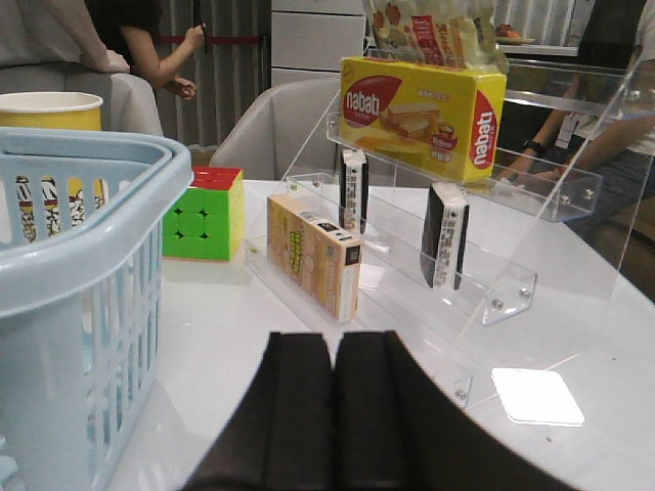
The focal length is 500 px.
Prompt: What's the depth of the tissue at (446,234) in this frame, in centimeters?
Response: 39.3 cm

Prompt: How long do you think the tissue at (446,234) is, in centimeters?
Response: 8.2 cm

